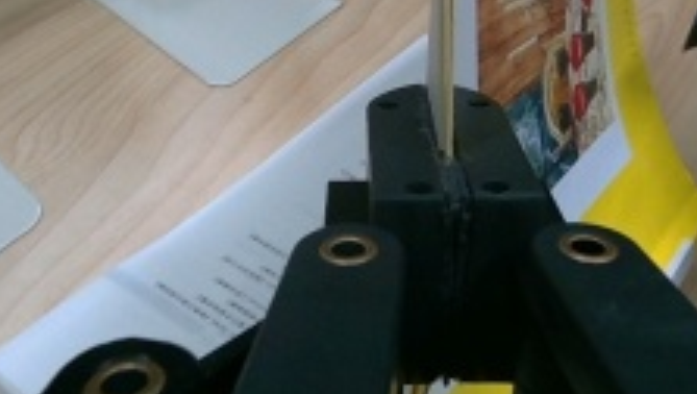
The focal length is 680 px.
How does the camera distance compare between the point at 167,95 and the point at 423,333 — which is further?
the point at 167,95

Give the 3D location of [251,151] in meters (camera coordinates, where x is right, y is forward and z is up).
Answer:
(-0.040, 0.285, 0.019)

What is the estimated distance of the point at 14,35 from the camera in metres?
0.30

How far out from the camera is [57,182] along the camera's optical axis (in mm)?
267

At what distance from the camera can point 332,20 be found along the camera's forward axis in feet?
1.09

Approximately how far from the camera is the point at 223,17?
0.32 m

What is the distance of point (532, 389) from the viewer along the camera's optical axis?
83 mm

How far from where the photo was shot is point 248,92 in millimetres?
302

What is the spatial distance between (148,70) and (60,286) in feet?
0.34

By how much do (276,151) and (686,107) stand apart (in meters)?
0.20

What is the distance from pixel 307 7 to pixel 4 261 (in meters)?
0.18

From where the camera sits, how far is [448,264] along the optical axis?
8.8 cm

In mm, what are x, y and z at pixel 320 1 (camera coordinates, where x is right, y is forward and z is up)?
(-14, 336, 98)

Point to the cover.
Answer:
(532, 20)

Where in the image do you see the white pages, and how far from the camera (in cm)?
[235,267], 25.6 cm

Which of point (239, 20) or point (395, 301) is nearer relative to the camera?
point (395, 301)

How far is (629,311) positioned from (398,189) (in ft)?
0.11

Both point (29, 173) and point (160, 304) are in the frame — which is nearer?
point (160, 304)

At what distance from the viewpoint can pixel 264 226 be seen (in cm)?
26.7
